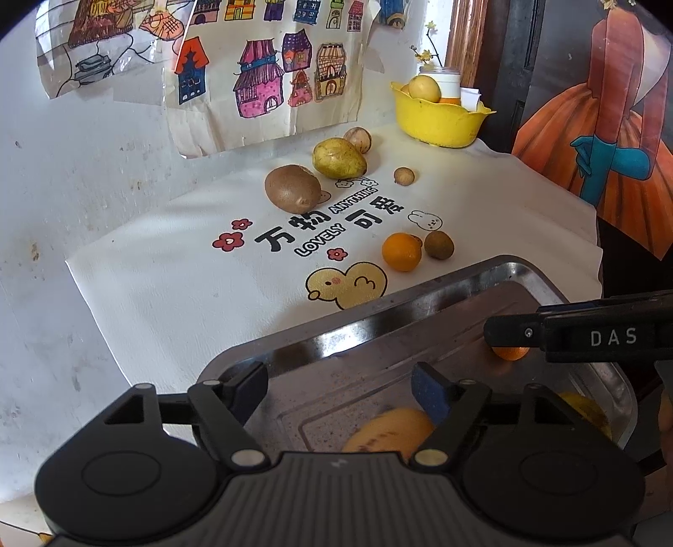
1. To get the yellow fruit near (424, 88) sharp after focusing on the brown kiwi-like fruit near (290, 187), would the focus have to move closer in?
no
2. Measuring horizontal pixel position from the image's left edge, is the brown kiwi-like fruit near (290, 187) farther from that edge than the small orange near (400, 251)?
no
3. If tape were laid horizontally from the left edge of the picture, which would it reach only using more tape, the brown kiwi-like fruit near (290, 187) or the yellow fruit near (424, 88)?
the yellow fruit
